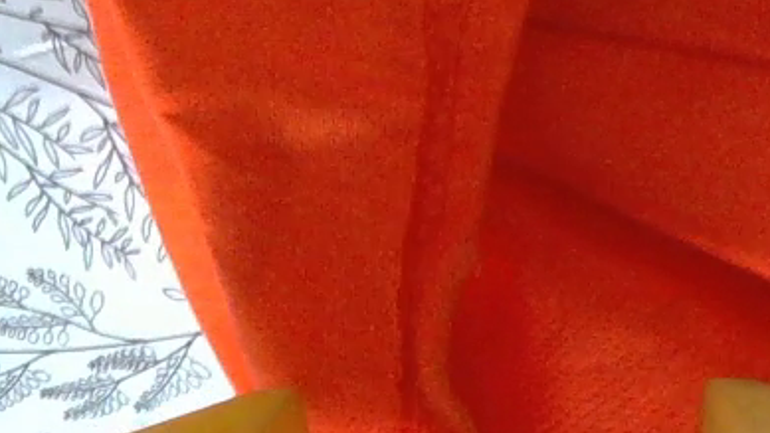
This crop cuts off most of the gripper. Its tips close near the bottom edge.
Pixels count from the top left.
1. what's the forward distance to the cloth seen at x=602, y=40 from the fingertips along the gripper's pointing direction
5 cm forward.
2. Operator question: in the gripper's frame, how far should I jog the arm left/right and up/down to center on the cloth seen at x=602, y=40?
Go 2 cm right and 3 cm up.
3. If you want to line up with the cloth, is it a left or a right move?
Going by the photo, right.
